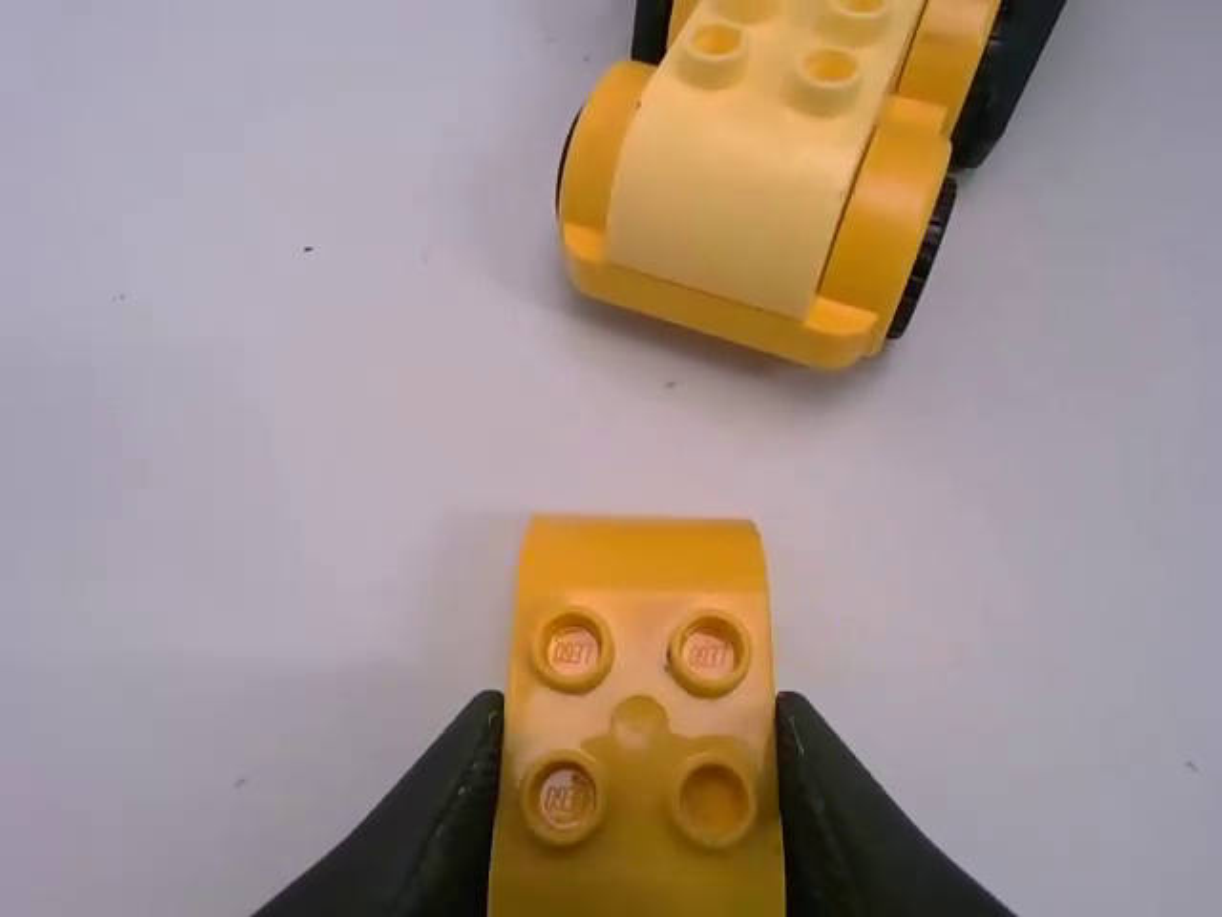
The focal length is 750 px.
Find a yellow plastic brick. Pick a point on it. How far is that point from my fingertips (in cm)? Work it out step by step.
Where the fingertips would meet: at (631, 736), depth ≈ 9.5 cm
Yellow plastic brick: at (753, 125), depth ≈ 10.2 cm
Ahead = object depth - fingertip depth = 10.2 - 9.5 = 0.7 cm
Right of the fingertips ≈ 1.7 cm
Down from the fingertips ≈ -8.1 cm
Total distance = sqrt(ahead^2 + right^2 + down^2) = sqrt(0.7^2 + 1.7^2 + (-8.1)^2) = 8.3 cm
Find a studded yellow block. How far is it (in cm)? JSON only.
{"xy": [638, 810], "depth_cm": 8.5}
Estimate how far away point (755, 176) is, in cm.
10.0
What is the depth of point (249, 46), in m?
0.171
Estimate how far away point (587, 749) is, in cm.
8.8
